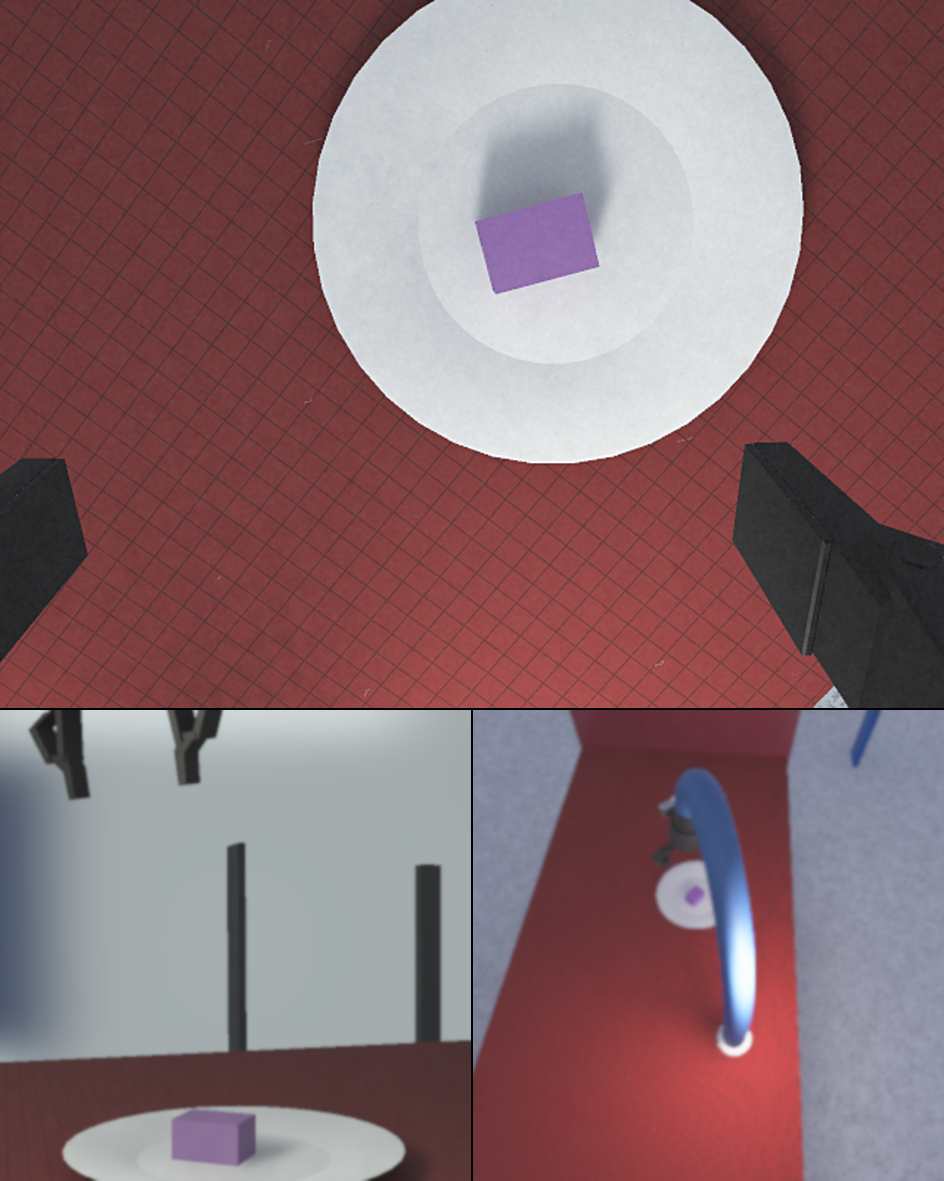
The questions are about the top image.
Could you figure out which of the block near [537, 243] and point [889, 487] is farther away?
Point [889, 487].
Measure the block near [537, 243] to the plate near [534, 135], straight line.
Roughly 65mm.
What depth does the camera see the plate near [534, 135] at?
Roughly 375mm.
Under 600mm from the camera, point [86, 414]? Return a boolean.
True
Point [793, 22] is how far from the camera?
Roughly 372mm.
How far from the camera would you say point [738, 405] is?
Roughly 407mm.
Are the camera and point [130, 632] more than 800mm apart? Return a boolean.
False
